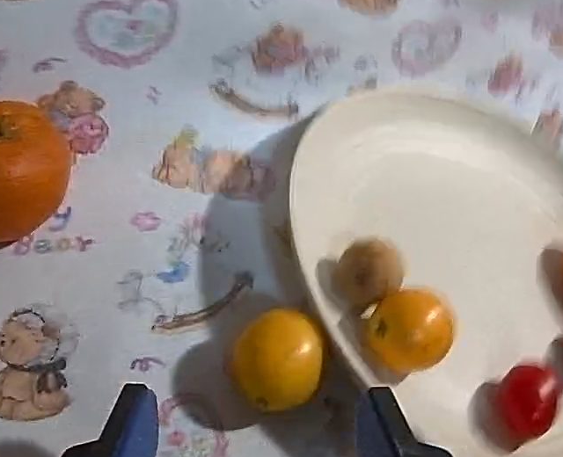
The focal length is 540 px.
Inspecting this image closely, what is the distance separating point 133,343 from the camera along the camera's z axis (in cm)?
16.3

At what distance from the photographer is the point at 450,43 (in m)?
0.235

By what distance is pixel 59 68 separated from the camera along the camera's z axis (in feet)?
0.583

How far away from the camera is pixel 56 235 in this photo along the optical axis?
0.588 ft

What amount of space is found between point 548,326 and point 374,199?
0.313 feet

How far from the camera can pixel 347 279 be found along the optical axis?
18.1 centimetres

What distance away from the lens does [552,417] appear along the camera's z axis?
166 mm

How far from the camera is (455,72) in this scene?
25.1 cm

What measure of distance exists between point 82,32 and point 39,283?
3.45 inches

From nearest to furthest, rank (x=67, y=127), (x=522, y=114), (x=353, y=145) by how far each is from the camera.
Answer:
(x=67, y=127)
(x=353, y=145)
(x=522, y=114)

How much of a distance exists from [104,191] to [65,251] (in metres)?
0.032

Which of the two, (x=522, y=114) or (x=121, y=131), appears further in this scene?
(x=522, y=114)

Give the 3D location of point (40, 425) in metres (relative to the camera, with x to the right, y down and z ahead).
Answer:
(-0.069, 0.057, 0.138)

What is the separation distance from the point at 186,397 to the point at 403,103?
16.4 cm

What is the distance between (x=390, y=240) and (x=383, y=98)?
0.227 feet

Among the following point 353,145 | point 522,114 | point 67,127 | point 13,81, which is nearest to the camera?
point 13,81

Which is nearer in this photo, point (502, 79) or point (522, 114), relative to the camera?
point (502, 79)

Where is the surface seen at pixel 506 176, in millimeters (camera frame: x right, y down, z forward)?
(116, -28, 261)

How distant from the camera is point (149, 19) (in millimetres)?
177

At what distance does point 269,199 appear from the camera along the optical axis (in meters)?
0.216

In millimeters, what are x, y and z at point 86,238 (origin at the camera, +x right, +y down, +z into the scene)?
(-69, 3, 182)

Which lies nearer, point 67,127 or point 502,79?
point 67,127

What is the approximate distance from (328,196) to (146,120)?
7.8cm
